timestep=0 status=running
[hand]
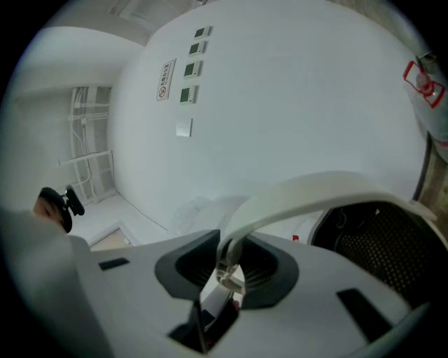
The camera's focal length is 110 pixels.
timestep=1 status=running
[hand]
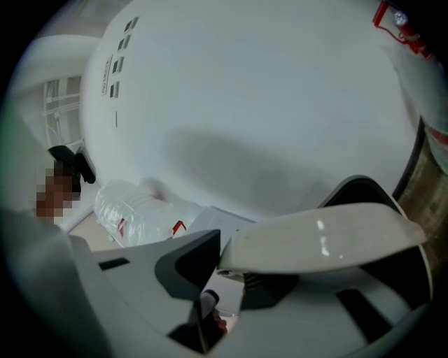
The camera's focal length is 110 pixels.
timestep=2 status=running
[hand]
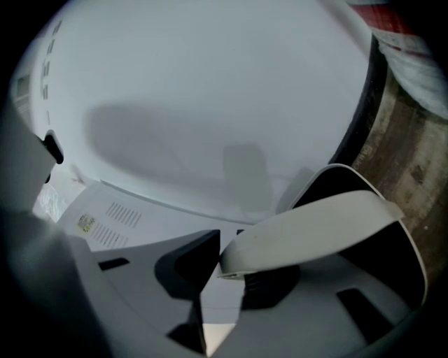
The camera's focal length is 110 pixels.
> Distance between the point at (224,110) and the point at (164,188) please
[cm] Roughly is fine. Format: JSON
{"value_cm": 25}
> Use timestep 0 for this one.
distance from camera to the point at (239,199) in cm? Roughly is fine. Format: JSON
{"value_cm": 44}
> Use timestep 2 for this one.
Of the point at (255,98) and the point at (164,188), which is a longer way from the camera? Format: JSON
{"value": "point at (164,188)"}
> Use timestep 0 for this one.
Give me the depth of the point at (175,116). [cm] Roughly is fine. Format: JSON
{"value_cm": 46}
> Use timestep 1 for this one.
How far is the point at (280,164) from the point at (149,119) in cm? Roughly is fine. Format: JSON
{"value_cm": 46}
